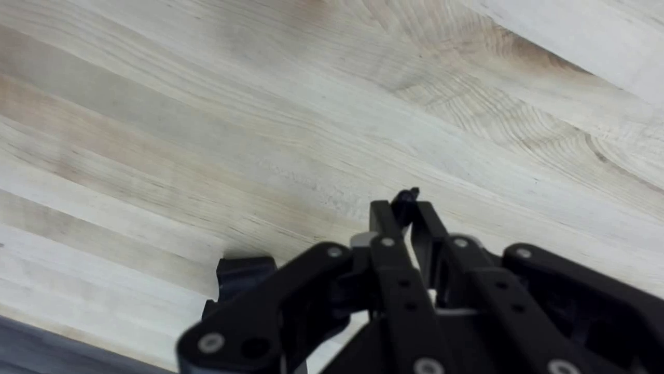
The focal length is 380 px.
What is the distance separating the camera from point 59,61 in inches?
13.11

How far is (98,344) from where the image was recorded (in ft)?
1.646

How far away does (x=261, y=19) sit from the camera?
1.014 ft

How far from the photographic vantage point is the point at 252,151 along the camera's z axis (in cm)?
36.3

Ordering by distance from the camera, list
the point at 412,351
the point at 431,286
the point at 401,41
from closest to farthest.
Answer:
the point at 412,351
the point at 431,286
the point at 401,41

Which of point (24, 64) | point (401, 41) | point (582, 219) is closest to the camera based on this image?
point (401, 41)

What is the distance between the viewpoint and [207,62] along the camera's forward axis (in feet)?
1.072

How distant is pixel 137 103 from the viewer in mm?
347

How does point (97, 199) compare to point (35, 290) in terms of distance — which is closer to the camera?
point (97, 199)

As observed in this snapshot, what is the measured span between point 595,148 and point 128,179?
17.55 inches

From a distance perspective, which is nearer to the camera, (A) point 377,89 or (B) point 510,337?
(B) point 510,337

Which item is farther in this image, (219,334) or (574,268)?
(574,268)

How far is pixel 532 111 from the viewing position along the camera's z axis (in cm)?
33.2

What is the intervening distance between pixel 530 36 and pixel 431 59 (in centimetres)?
7.8

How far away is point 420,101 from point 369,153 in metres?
0.066

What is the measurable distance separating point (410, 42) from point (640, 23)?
177mm

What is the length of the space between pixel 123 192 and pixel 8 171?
0.116m

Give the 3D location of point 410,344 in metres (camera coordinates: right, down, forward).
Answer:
(0.015, 0.031, 0.075)

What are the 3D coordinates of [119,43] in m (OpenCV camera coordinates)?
(-0.182, -0.122, 0.323)

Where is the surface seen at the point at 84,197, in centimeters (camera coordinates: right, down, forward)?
(-26.0, 1.0, 39.6)

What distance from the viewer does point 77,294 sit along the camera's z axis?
1.515ft

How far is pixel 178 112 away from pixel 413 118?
214mm

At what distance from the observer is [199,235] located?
0.411 metres
